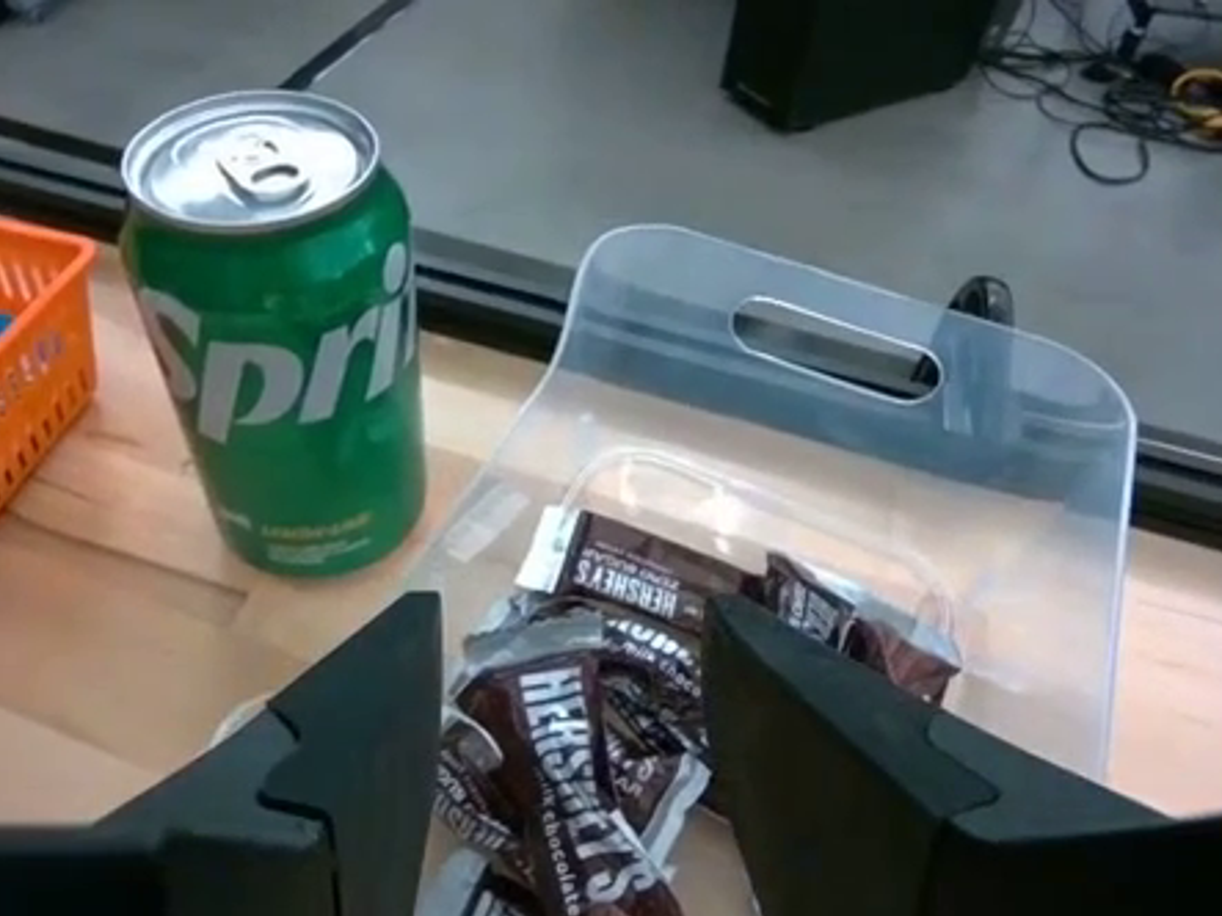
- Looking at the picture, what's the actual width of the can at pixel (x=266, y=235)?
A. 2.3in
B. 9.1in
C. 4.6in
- A
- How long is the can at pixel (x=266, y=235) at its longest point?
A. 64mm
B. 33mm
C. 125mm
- C
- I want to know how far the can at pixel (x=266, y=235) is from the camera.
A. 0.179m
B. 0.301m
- A
